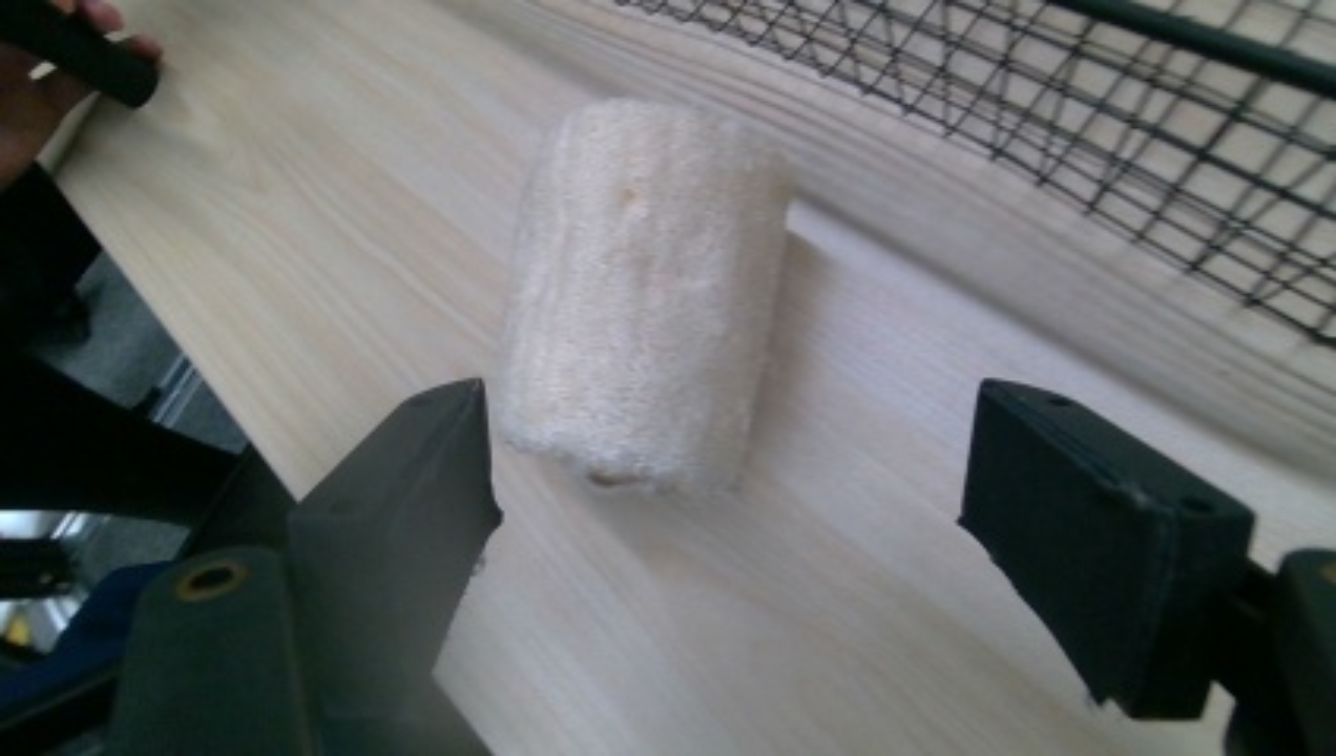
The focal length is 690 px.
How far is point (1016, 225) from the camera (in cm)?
17.1
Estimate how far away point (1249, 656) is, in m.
0.06
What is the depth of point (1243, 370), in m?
0.15
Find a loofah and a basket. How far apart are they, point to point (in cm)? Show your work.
Loofah: pixel (650, 294), depth ≈ 14.1 cm
Basket: pixel (1104, 127), depth ≈ 16.8 cm
Gap across the image ≈ 12.0 cm
Depth gap = 16.8 - 14.1 = 2.7 cm
Straight-line distance = √(gap across the image² + depth gap²) = √(12.0² + 2.7²) = 12.3 cm
